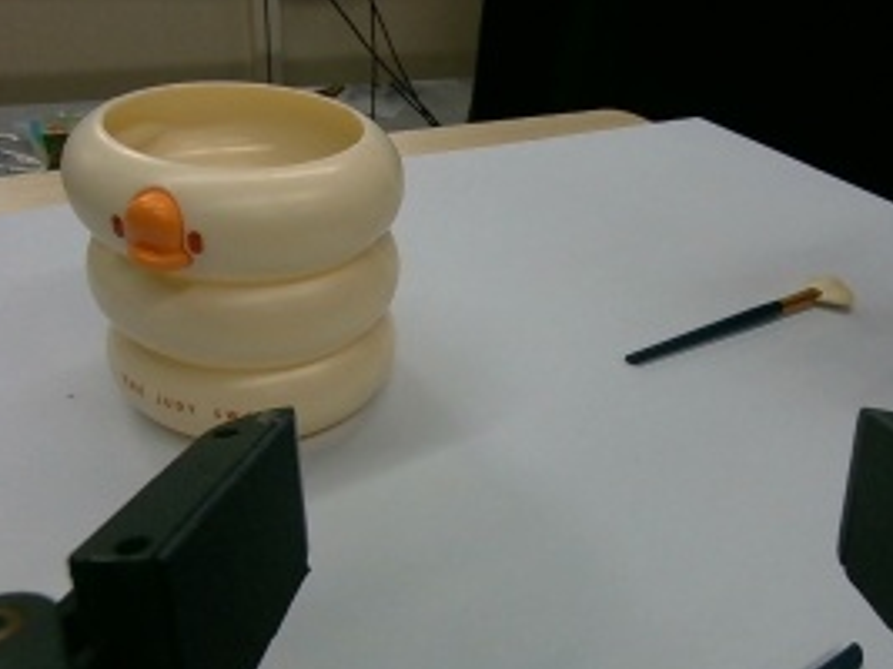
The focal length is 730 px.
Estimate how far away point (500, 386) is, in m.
0.302
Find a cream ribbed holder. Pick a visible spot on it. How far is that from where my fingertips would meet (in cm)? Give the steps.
Where the fingertips would meet: pixel (576, 447), depth ~ 11.4 cm
Cream ribbed holder: pixel (232, 178), depth ~ 19.7 cm
Forward = object depth - fingertip depth = 19.7 - 11.4 = 8.3 cm
Right of the fingertips ~ -8.7 cm
Down from the fingertips ~ -6.7 cm
Total distance = sqrt(forward**2 + right**2 + down**2) = sqrt(8.3**2 + (-8.7)**2 + (-6.7)**2) = 13.8 cm
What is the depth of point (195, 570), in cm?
7.0
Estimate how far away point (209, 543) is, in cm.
7.3
